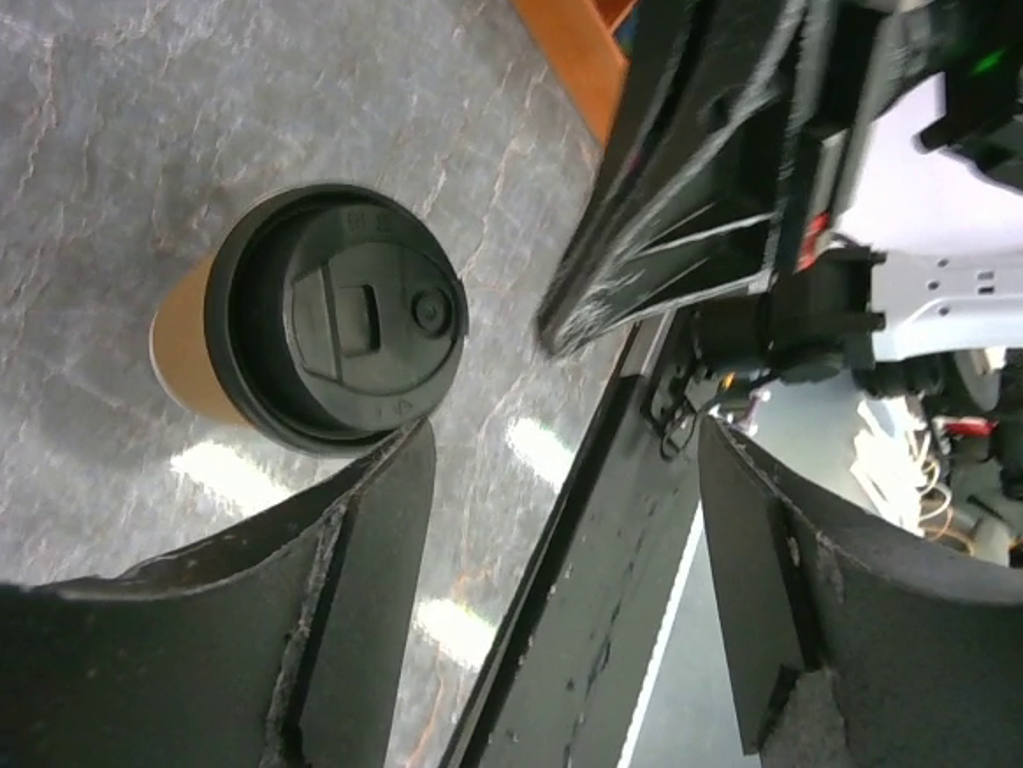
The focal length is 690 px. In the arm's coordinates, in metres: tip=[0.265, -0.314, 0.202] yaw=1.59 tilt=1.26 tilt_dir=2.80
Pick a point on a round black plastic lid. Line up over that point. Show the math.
Round black plastic lid: at (338, 310)
Where the gripper would land: (216, 469)
Offset right in the picture ≈ -0.011 m, ignoring height (the point only appears right of the landing spot because of the viewpoint)
Offset up in the picture ≈ 0.042 m
Picture right, in the arm's axes = (cos(yaw), sin(yaw)) = (cos(1.59), sin(1.59)) = (-0.019, 1.000)
Picture up, in the arm's axes = (-sin(yaw), cos(yaw)) = (-1.000, -0.019)
Move = offset right × picture right + offset up × picture up = -0.011 × (-0.019, 1.000) + 0.042 × (-1.000, -0.019) = (-0.042, -0.012) m
Target = tip + move = (0.265, -0.314) + (-0.042, -0.012) = (0.223, -0.326) m
Distance to move = √((-0.042)² + (-0.012)²) = 0.044 m
Lined up before the move (within 0.02 m)? 0.044 ≥ 0.02, so no
